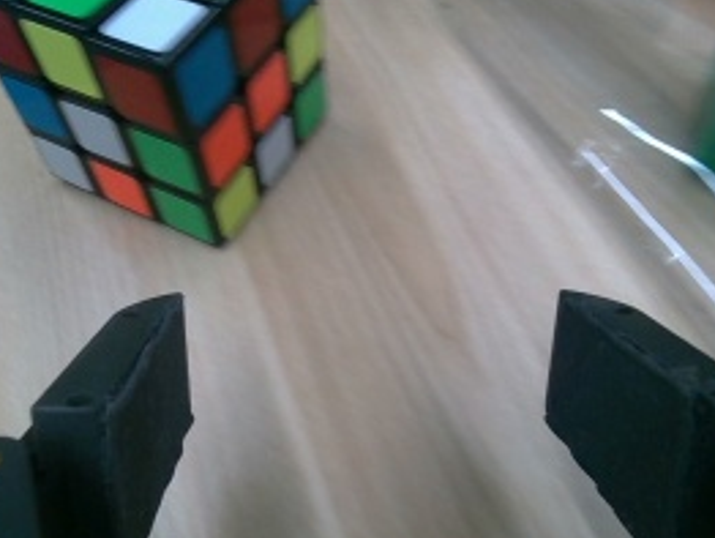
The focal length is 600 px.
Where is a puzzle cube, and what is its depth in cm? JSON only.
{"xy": [156, 55], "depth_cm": 10.6}
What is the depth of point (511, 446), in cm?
12.1
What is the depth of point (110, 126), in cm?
12.9
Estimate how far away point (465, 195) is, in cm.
15.6
